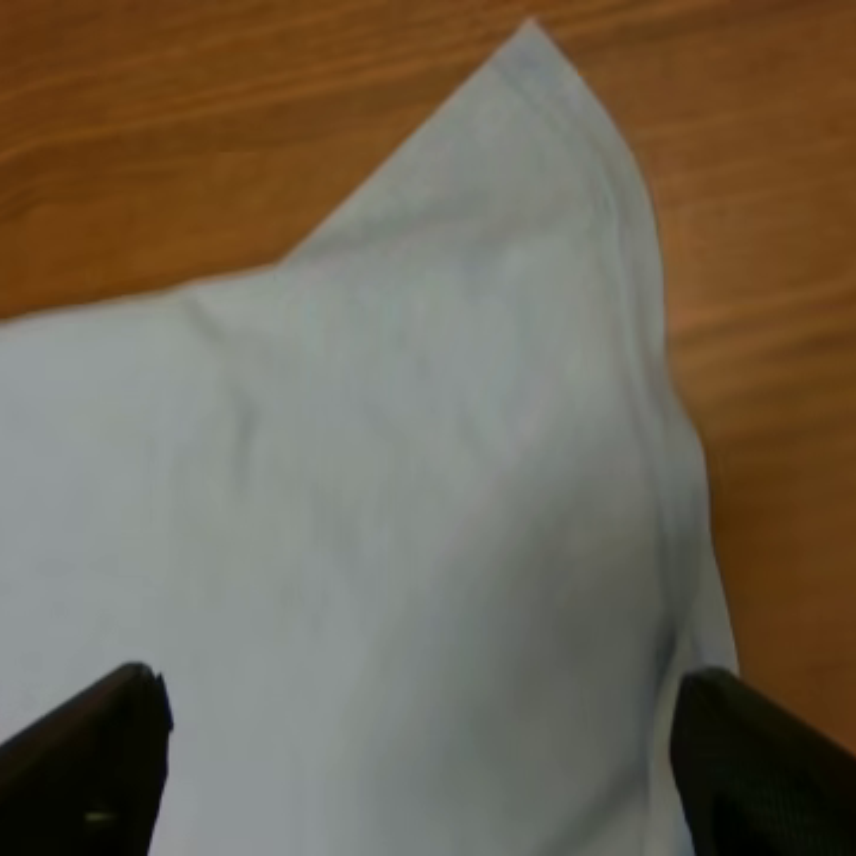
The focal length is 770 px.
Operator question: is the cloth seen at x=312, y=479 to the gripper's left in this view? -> Yes.
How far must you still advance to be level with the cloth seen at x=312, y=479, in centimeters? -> 14.5 centimeters.
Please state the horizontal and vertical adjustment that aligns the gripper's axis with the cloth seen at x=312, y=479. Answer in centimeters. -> 3.5 centimeters to the left, then 4.7 centimeters down.
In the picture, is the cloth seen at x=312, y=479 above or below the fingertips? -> Above.
